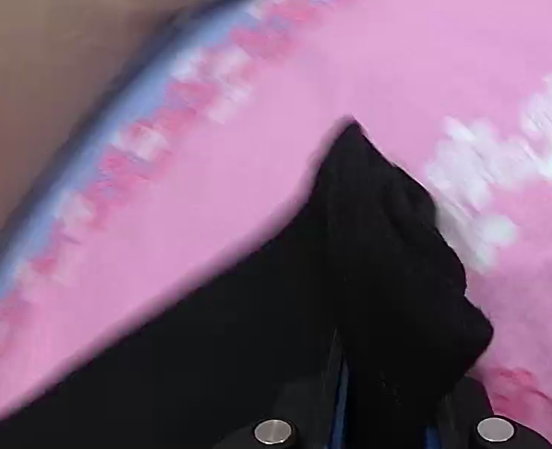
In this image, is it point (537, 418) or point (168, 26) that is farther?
point (168, 26)

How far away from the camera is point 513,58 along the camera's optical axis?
167 mm

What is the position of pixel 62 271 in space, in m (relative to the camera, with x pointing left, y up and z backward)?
(0.198, -0.041, -0.394)

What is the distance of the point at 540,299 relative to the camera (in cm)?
11.1

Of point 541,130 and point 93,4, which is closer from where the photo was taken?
point 541,130

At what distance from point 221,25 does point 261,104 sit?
183mm

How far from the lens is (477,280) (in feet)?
0.42

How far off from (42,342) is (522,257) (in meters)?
0.37

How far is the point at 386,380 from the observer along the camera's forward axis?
3.91 inches

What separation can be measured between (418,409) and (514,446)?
0.086 feet

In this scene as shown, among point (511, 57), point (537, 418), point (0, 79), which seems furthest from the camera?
point (0, 79)

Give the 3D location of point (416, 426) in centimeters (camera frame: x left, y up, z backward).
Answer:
(-2.8, -4.4, -9.0)

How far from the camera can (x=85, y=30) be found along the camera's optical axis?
0.40 m

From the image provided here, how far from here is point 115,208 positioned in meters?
0.38

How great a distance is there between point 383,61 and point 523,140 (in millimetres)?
103

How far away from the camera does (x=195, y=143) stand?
1.130 ft

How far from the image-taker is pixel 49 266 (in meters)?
0.43

